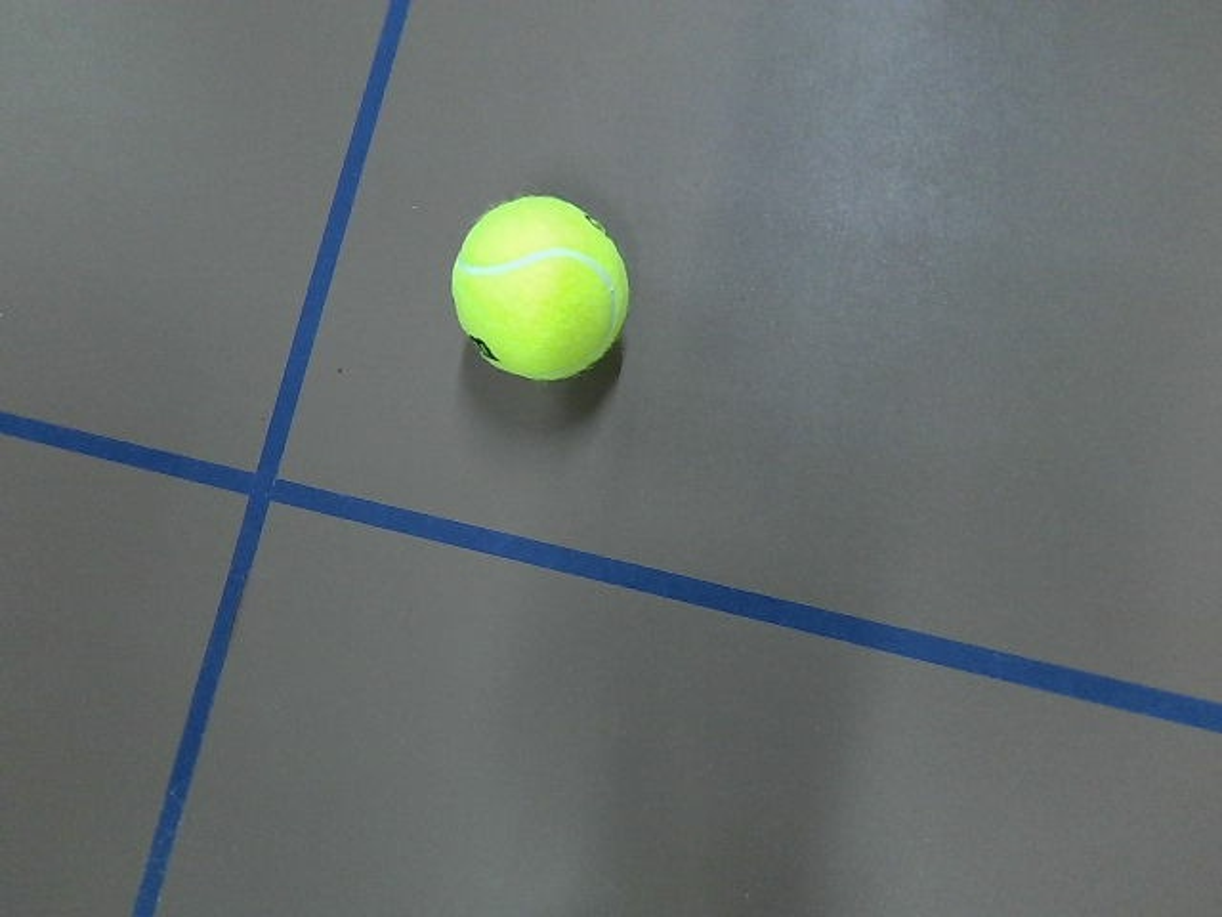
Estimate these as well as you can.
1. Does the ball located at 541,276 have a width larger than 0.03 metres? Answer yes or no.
Yes.
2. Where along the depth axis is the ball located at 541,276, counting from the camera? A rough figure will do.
Approximately 0.31 metres.
